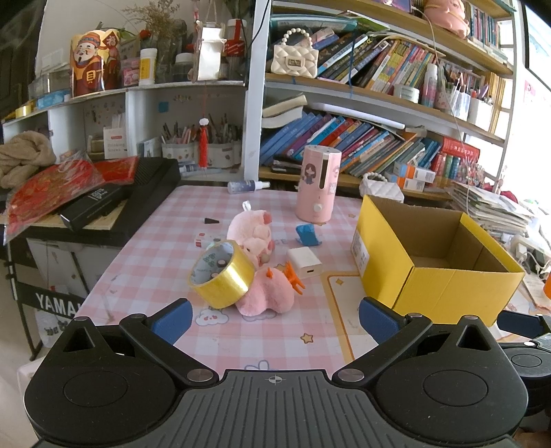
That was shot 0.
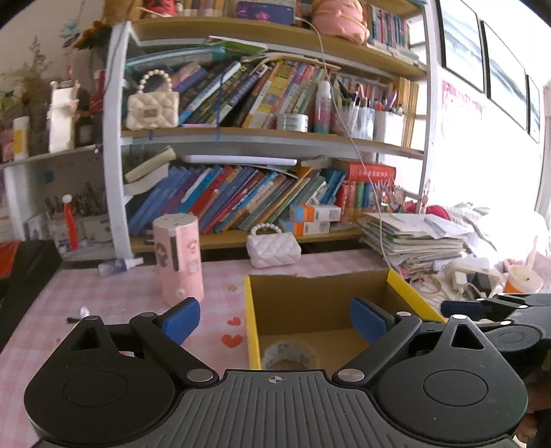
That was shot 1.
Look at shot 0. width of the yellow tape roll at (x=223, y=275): 3.1 in
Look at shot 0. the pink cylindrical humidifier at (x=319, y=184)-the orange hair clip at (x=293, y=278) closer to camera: the orange hair clip
